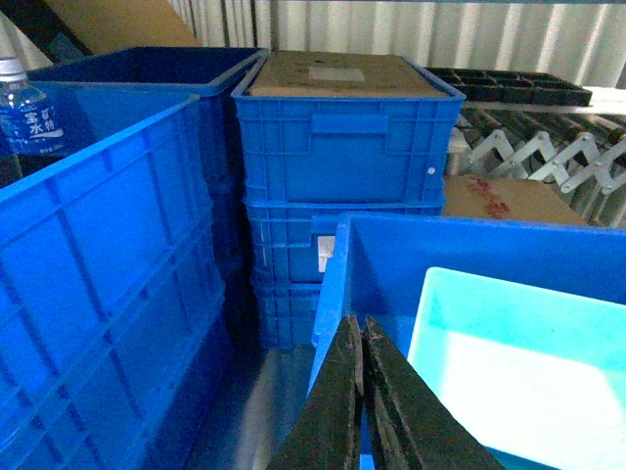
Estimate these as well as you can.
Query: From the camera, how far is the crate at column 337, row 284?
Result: approximately 40.6 cm
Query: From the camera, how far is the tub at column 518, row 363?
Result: approximately 52.7 cm
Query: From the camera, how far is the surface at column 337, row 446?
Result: approximately 6.4 cm
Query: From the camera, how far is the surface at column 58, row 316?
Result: approximately 31.9 cm
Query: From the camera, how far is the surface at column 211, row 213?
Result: approximately 60.3 cm
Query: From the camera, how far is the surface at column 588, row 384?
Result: approximately 50.3 cm
